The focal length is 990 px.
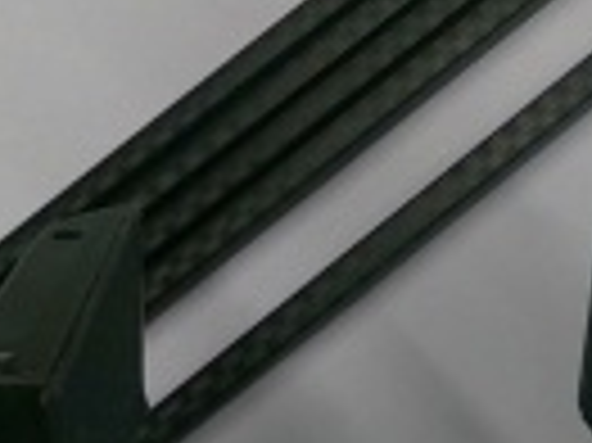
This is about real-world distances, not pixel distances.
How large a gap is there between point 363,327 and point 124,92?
0.051m

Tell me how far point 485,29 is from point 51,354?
96mm

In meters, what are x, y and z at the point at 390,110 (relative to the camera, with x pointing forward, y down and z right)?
(0.141, -0.016, 0.013)

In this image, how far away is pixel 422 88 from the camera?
0.142m

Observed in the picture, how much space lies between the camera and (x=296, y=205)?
0.138 meters

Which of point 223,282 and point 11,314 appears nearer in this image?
point 11,314

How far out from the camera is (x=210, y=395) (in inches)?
4.98

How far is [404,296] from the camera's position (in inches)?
5.23

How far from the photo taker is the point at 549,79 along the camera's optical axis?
147 millimetres

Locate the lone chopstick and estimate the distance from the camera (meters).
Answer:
(549, 115), 0.142 meters

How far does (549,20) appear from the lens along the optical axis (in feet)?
0.495

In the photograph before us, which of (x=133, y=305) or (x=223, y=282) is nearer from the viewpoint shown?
(x=133, y=305)

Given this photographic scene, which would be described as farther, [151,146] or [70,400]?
[151,146]

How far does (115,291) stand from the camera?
87 mm

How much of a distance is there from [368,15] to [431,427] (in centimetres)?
6.1

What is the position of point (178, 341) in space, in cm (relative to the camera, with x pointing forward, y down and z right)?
(13.1, 1.6, -1.6)

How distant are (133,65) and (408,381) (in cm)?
6.3

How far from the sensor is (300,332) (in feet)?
0.426
